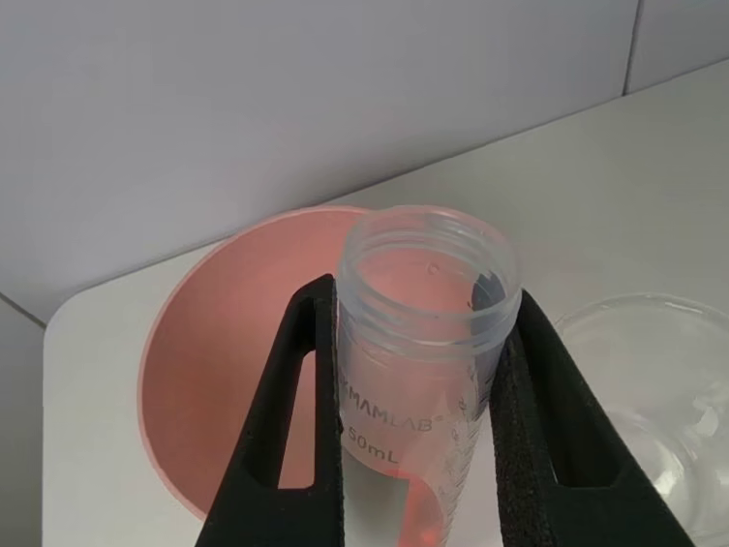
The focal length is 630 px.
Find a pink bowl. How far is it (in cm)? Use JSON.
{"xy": [227, 378], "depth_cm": 31.6}
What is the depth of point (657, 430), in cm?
28.5
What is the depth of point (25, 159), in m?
0.305
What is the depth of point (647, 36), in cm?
34.6
